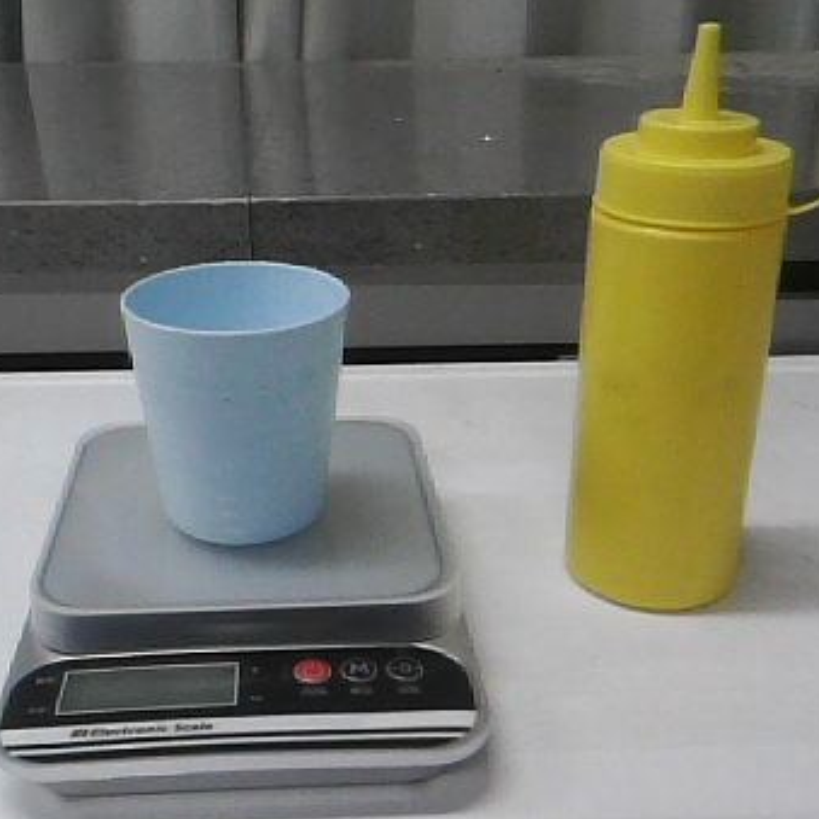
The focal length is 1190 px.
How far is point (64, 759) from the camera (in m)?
0.33
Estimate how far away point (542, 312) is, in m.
0.67
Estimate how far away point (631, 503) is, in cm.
42.0
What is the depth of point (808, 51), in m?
1.20
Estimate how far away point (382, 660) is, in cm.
37.1
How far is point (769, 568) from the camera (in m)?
0.46
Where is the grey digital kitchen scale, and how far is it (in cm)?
(158, 658), 37.7 cm
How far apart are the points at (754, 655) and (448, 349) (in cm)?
30.6
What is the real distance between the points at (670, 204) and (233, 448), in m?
0.16
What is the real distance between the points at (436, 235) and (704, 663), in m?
0.30
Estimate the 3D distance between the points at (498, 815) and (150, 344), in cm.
17.7
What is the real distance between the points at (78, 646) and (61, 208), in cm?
31.9
